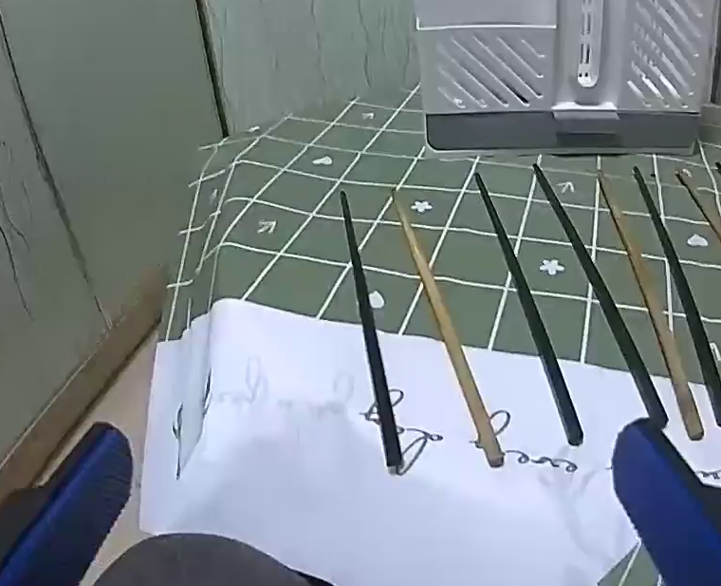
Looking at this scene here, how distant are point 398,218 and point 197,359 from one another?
0.163 metres

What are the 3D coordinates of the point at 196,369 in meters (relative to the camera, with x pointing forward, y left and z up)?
(0.342, 0.099, -0.047)

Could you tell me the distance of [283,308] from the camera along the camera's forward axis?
33.5 centimetres

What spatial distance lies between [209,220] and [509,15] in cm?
28.1

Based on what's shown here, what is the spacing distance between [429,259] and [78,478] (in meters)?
0.289

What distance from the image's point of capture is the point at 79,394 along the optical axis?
2.786ft

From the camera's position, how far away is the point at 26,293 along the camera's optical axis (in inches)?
28.54

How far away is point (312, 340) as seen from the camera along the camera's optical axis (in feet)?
1.023

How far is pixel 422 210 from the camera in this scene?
1.312 ft

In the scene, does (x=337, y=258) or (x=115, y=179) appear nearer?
(x=337, y=258)

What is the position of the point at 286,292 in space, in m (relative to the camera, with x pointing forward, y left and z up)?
(0.345, 0.044, 0.000)

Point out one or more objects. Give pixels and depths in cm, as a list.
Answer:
- green checked cloth (275, 245): 38.4 cm
- white utensil holder (564, 40): 39.1 cm

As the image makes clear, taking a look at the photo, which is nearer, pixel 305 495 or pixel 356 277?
pixel 305 495

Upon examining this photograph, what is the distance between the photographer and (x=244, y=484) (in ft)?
0.890

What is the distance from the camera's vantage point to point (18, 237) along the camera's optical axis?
0.697 metres

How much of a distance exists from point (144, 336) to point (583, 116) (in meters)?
0.851

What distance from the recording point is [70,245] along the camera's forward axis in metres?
0.798

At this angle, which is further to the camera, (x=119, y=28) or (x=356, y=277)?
(x=119, y=28)
